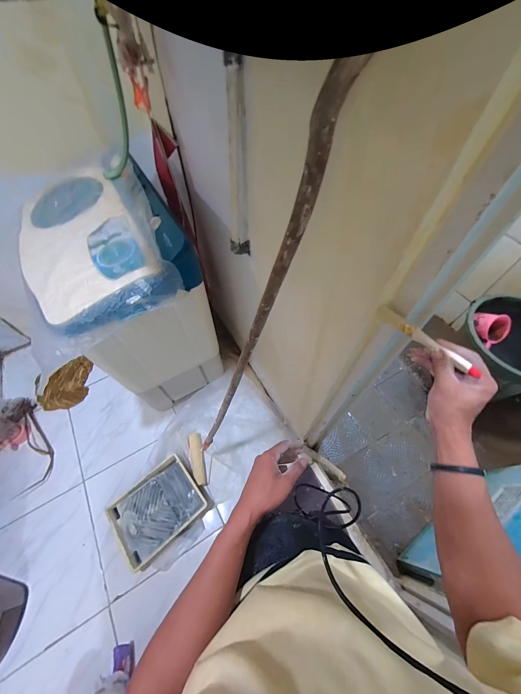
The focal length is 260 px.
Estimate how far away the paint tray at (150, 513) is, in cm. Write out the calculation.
Edge pixels: (120, 543), (195, 481)
Real size ≈ 42.8 cm
Size in the image = √((195 - 120)² + (543 - 481)²) = 97 px
Distance from the camera = focal length × real size / size in the image = 260 × 42.8 / 97 = 114.7 cm
